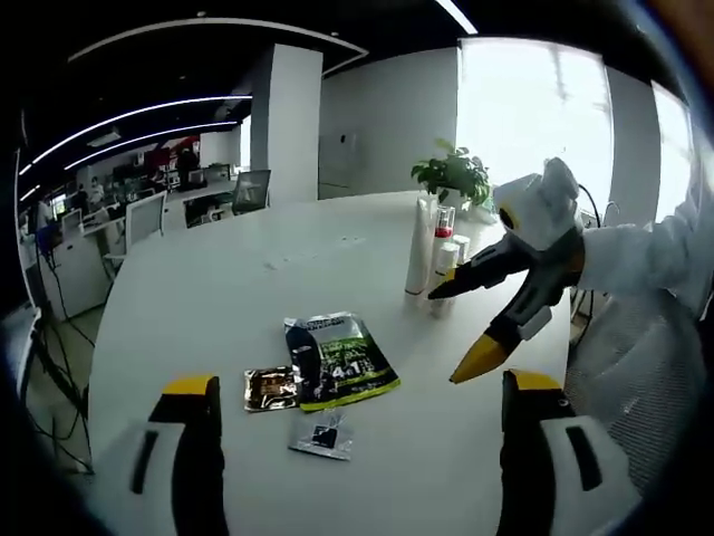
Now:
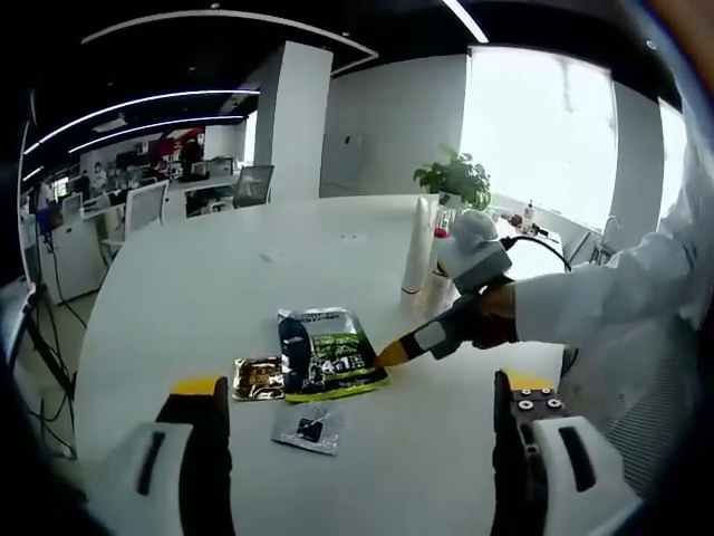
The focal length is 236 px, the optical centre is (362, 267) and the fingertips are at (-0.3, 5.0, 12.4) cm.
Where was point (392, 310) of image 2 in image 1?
[396, 313]
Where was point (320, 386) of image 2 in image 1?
[333, 393]
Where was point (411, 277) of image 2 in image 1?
[414, 278]
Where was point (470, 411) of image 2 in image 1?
[477, 411]
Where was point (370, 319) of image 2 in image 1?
[376, 323]
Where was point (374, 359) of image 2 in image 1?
[383, 361]
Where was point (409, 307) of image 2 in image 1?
[414, 308]
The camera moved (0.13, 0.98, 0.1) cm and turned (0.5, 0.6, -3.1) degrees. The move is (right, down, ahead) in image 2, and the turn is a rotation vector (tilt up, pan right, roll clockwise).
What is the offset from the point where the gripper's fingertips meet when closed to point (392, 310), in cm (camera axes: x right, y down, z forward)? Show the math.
Same point in image 1: (396, 313)
Lens distortion: small
Corrected for the turn = (396, 313) rotated by (-0.5, -0.6, 3.1) degrees = (391, 317)
Parallax in y = 317 - 310 = 7 px, too small to triangulate
Depth ≈ 37.5 cm
Right of the camera = (x - centre x) × depth / focal length = (392 - 362) × 37.5 / 236 = 4.8 cm
Down from the camera = (y - centre y) × depth / focal length = (310 - 267) × 37.5 / 236 = 6.8 cm
From the fingertips = (right, down, depth) - fingertips = (4.8, 6.8, 37.5) - (-0.3, 5.0, 12.4) = (5.1, 1.8, 25.1) cm
Is that point where the fingertips would close? no
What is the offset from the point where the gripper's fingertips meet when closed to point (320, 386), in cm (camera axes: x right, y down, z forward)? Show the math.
Same point in image 1: (333, 393)
Lens distortion: too large to triangulate
Depth ≈ 23.2 cm
Right of the camera ≈ -4.5 cm
Down from the camera ≈ 13.0 cm
From the fingertips = (right, down, depth) - fingertips = (-4.5, 13.0, 23.2) - (-0.3, 5.0, 12.4) = (-4.2, 8.0, 10.8) cm
Is that point where the fingertips would close? no
